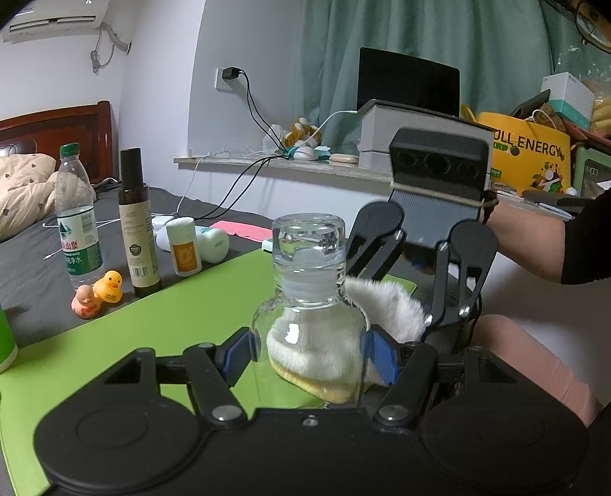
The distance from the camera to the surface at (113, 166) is 152.4 cm.
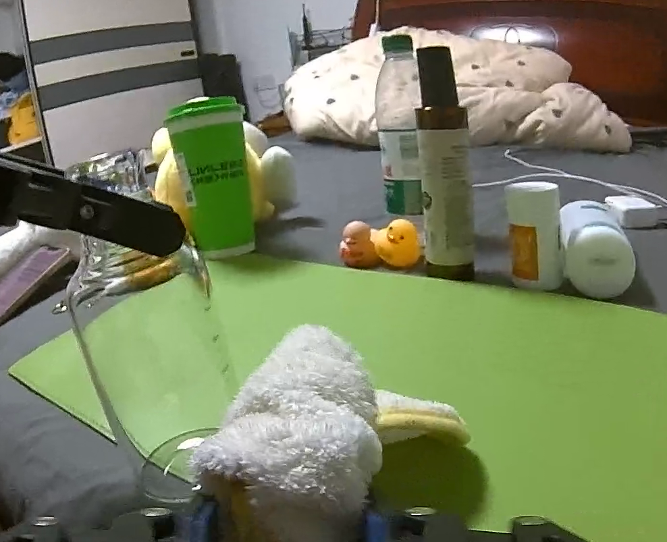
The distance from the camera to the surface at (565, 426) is 23.3 cm.
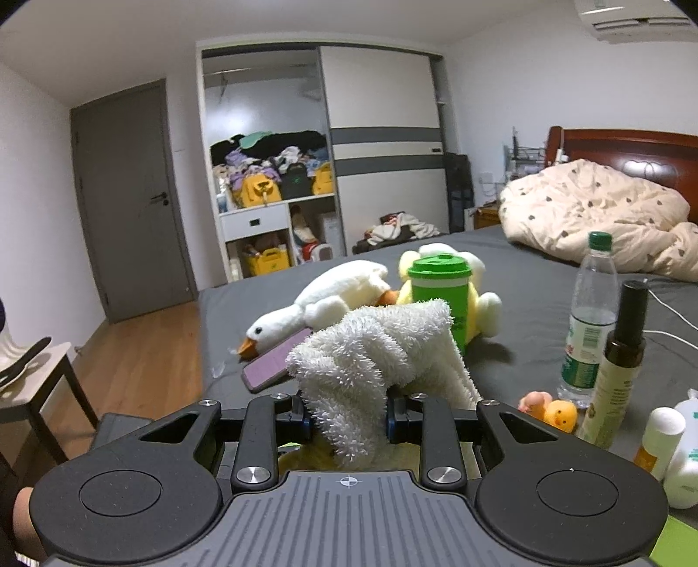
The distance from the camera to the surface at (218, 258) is 240.1 cm.
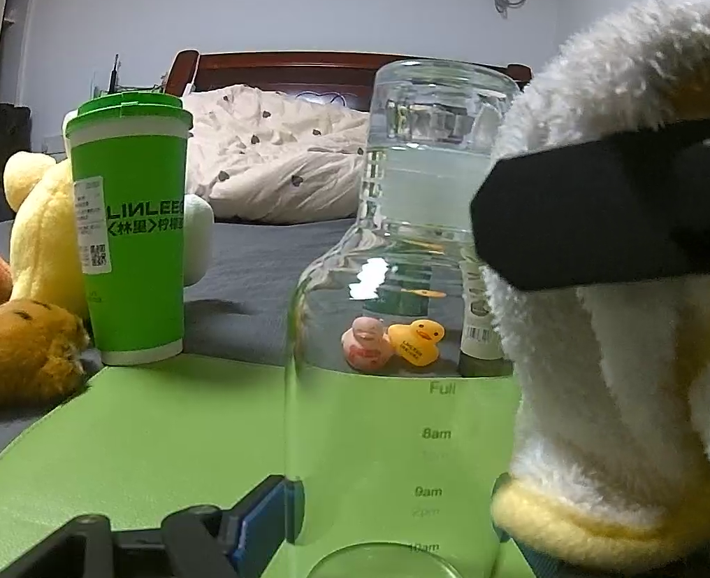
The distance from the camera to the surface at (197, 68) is 199.4 cm.
